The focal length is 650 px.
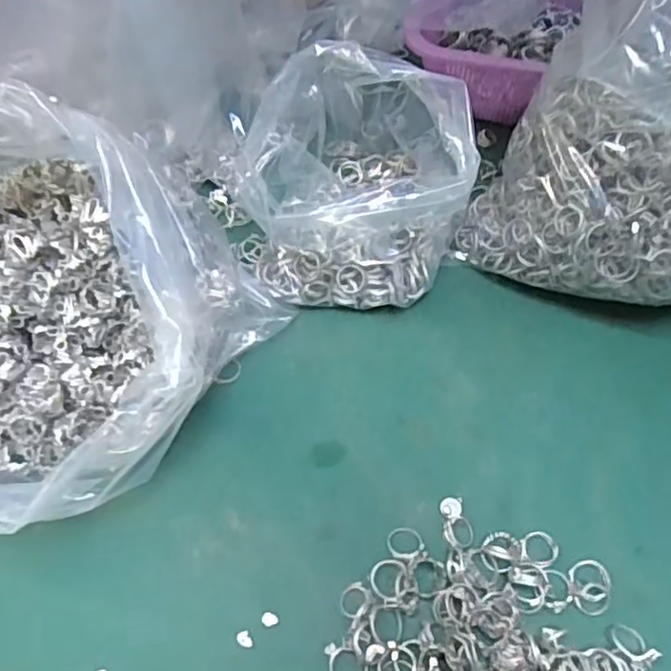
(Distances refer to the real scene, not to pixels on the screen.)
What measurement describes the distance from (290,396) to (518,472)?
15.3 centimetres

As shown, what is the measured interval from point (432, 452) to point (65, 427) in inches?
8.60

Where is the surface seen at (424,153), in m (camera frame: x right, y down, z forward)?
(0.065, -0.132, 0.473)

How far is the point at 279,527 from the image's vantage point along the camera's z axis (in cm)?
38.3

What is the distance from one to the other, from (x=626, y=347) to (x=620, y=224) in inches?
4.54

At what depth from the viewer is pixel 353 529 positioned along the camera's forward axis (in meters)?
0.384

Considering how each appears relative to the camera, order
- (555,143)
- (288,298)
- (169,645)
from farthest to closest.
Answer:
(288,298)
(555,143)
(169,645)

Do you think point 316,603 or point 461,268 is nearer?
point 316,603

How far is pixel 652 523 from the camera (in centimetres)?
39.8

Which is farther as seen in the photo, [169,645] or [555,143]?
[555,143]

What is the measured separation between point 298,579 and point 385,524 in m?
0.059

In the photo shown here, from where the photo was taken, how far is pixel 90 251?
38.3cm

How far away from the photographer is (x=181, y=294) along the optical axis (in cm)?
37.7

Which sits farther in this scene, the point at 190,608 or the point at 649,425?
the point at 649,425

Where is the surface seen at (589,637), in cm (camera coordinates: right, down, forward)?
(13.7, 16.3, 35.2)

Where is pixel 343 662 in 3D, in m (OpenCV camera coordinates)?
(0.004, 0.170, 0.338)

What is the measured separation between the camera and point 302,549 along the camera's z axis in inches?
14.80

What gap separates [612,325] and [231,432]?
287 mm

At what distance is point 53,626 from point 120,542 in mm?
53

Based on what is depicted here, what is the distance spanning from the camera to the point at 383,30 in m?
0.540

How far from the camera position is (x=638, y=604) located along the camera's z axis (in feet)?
1.199

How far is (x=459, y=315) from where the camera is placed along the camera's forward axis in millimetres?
478

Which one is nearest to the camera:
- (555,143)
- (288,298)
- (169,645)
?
(169,645)
